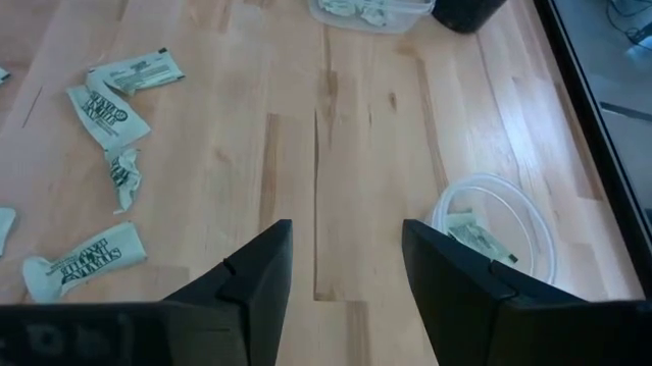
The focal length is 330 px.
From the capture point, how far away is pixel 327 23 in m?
0.357

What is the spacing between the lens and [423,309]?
9.1 centimetres

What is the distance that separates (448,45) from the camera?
410mm

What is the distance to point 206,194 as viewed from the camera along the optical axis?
24.6cm

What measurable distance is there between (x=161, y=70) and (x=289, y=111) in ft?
0.361

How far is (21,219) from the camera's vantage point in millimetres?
203

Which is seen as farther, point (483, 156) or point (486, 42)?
point (486, 42)

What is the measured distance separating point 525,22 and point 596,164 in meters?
0.235

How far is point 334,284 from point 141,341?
22.3 cm

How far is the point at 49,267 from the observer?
19.7cm

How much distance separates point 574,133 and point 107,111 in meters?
0.510

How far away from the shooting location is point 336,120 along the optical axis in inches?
12.21

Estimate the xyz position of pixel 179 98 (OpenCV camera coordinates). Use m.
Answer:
(-0.120, -0.069, 0.269)

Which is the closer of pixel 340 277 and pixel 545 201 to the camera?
pixel 340 277

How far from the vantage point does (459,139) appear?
35.1cm

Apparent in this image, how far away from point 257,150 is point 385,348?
0.180m

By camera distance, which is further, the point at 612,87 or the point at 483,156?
the point at 612,87

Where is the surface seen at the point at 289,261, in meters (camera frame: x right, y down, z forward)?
(-0.011, 0.023, 0.098)

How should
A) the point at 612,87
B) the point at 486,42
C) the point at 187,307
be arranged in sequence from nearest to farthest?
the point at 187,307 → the point at 486,42 → the point at 612,87

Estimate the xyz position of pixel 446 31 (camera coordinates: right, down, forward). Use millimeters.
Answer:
(153, -194, 421)

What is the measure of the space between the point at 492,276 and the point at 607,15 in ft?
11.810

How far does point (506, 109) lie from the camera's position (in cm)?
39.6

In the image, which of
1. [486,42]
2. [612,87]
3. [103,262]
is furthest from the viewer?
[612,87]
